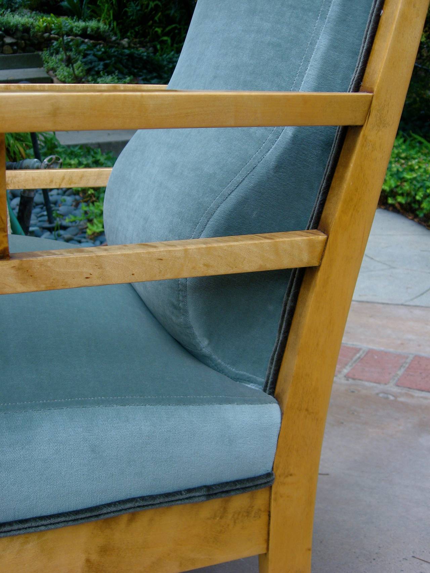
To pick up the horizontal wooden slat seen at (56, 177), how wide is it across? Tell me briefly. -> roughly 0.04 m
